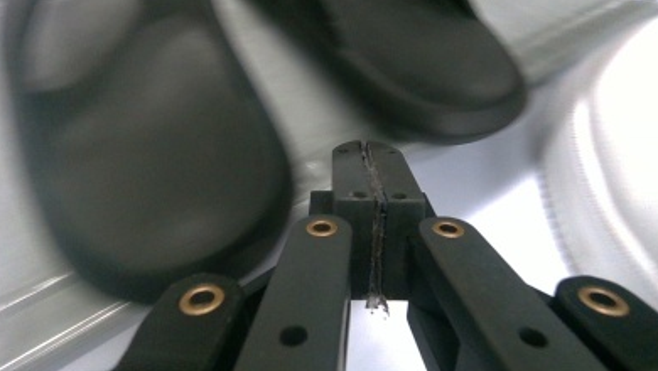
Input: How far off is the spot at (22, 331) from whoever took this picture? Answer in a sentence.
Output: The range from the camera to the spot at (22, 331) is 13.0 cm.
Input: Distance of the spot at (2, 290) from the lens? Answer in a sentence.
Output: The photo places the spot at (2, 290) at a depth of 13.9 cm.
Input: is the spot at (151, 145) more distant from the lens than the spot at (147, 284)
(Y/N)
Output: Y.
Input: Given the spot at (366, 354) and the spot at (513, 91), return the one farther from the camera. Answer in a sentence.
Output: Of the spot at (366, 354) and the spot at (513, 91), the camera is farther from the spot at (513, 91).
